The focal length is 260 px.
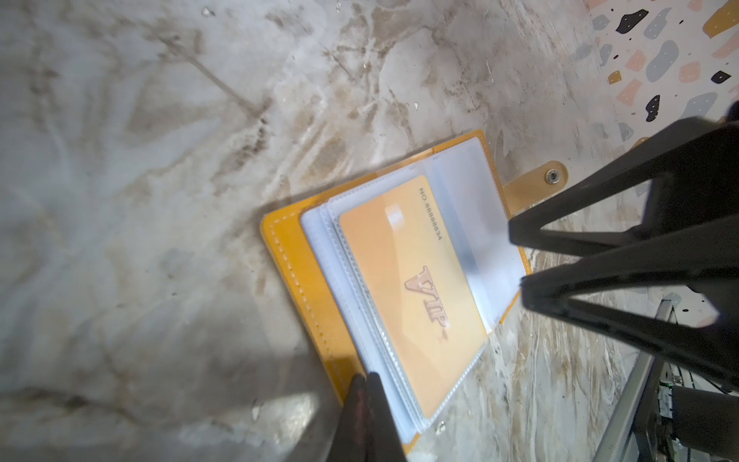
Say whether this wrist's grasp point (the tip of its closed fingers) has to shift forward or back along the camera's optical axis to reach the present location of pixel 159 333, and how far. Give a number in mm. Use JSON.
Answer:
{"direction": "back", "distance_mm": 23}

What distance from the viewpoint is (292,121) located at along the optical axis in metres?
0.103

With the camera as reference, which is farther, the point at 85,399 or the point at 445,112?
the point at 445,112

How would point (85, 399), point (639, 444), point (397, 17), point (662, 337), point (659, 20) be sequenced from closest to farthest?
point (85, 399) → point (662, 337) → point (397, 17) → point (639, 444) → point (659, 20)

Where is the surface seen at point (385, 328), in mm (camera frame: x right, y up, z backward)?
(8, -31, -101)

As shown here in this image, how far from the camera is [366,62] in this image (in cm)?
13.1

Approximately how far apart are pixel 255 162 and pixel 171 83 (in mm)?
31

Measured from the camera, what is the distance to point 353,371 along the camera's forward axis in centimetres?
9.5

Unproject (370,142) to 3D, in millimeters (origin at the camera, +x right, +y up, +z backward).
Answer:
(3, 45, -125)

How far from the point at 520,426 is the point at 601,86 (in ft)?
1.855

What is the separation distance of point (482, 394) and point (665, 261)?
10.1cm

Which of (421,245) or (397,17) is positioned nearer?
(421,245)

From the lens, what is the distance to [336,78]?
0.391 feet

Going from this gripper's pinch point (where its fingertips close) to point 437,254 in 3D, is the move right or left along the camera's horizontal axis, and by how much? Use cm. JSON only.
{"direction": "right", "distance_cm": 3.5}

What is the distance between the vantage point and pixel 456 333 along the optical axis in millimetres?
123

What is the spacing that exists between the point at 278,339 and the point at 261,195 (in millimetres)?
47

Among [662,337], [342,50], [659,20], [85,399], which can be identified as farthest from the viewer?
[659,20]

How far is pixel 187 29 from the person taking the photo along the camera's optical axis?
0.086 m

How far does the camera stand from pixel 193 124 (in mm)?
83

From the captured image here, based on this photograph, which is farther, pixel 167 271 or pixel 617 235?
pixel 617 235

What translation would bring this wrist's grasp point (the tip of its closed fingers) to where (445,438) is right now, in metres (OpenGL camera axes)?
(0.040, -0.036, -0.029)

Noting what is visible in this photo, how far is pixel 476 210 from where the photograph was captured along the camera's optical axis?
149 millimetres

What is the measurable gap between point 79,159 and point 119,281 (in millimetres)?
31

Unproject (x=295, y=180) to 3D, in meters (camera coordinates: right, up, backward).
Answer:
(-0.027, 0.022, -0.100)

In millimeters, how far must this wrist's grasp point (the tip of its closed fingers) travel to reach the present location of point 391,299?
34

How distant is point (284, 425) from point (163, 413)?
34mm

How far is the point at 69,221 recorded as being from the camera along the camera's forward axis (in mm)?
64
